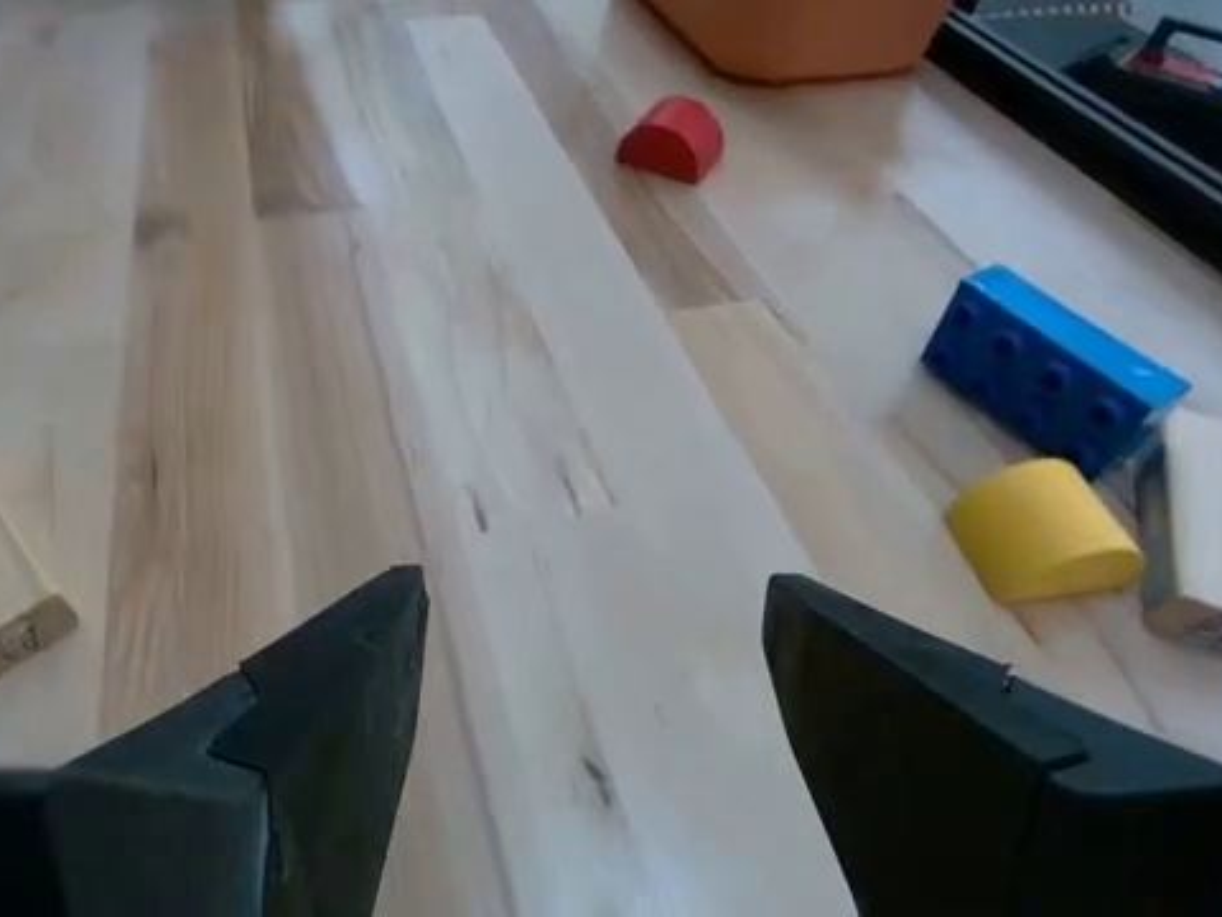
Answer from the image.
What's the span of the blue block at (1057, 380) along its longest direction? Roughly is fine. My estimate is 64 mm.
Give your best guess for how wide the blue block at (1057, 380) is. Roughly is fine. About 38 mm.
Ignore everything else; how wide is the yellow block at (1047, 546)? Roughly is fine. It's about 34 mm across.
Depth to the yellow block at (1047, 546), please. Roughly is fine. Around 205 mm.
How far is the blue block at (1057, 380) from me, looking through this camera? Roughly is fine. Depth: 235 mm.
